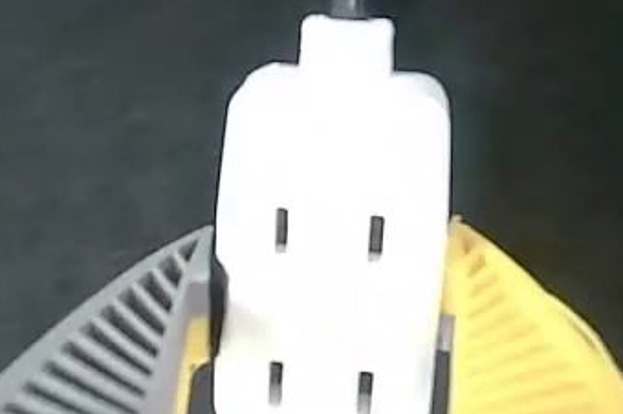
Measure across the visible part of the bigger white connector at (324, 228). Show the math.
Physical size ≈ 2.7 cm
Endpoints: (217, 219), (445, 240)
Size in pixels = √((445 − 217)² + (240 − 219)²) = 229 px
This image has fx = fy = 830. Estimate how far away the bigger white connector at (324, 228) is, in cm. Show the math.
Depth = focal length × physical size / size in pixels = 830 × 2.7 / 229 = 9.8 cm
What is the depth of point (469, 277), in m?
0.10
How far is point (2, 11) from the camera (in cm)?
12.2
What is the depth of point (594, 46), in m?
0.12
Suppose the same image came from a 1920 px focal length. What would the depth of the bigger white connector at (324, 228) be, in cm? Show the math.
Depth = focal length × physical size / size in pixels = 1920 × 2.7 / 229 = 22.6 cm
